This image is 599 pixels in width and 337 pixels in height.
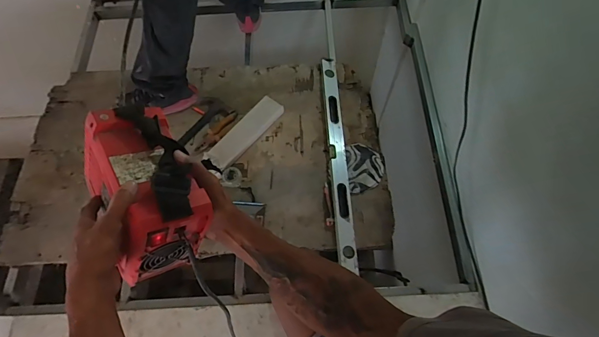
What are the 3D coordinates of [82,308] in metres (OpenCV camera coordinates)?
(-0.220, 0.142, 0.351)

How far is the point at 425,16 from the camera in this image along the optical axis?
1.28 meters

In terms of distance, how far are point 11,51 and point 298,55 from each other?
5.447 ft

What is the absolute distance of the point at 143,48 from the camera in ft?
3.48

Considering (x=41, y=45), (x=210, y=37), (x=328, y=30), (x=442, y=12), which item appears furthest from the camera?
(x=41, y=45)

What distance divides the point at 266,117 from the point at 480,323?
953 millimetres

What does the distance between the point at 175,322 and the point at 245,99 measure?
76.9cm

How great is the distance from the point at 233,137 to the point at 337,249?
1.607 ft

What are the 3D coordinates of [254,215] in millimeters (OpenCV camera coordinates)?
(-137, 143, 1051)

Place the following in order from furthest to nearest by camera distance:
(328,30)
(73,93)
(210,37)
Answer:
(210,37), (328,30), (73,93)

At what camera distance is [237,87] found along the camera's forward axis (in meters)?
1.27

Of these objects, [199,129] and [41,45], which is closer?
[199,129]

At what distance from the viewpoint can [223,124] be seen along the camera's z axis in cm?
118.4

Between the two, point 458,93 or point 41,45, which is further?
point 41,45

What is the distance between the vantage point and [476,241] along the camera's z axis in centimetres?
95.0

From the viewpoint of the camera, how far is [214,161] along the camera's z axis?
109.2cm

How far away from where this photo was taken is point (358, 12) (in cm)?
157.5

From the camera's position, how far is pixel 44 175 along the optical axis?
1.11 m

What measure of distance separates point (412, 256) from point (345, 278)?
114.9 centimetres

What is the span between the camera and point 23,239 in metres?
1.04

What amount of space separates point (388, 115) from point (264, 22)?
808 mm

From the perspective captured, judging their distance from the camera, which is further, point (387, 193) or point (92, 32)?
point (92, 32)

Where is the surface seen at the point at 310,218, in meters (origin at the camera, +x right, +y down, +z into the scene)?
(0.034, 0.153, 1.057)
